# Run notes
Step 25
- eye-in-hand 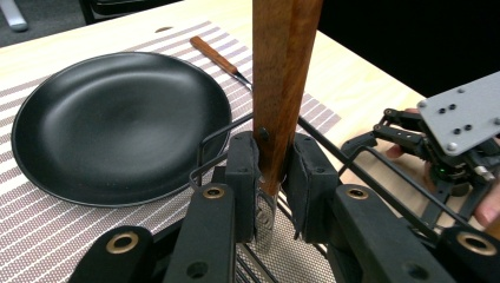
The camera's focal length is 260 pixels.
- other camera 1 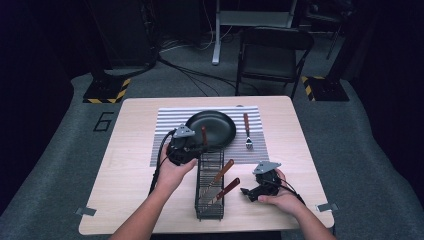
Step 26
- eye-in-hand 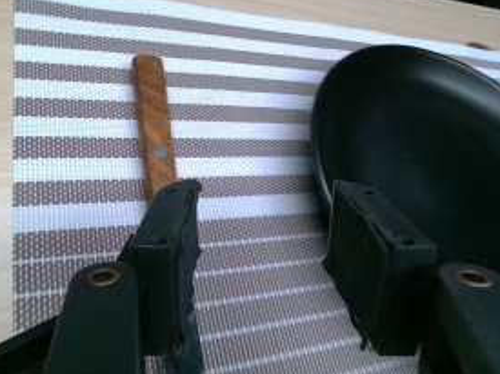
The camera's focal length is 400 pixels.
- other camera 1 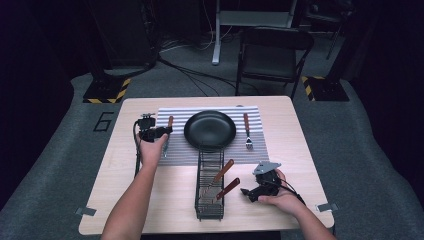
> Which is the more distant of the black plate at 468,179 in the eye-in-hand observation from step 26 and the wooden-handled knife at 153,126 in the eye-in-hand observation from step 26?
The black plate
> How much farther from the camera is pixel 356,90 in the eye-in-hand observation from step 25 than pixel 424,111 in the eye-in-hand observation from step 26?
13.6 centimetres
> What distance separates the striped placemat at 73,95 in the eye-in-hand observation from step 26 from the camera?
Approximately 18.7 centimetres
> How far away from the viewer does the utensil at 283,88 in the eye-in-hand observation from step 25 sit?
Approximately 7.2 centimetres
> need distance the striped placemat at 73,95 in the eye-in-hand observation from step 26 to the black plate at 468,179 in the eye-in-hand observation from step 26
Approximately 23.0 centimetres
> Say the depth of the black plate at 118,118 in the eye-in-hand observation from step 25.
Approximately 28.6 centimetres
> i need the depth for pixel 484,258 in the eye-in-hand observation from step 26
Approximately 22.0 centimetres
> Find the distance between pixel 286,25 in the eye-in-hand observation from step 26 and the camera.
Approximately 27.6 centimetres
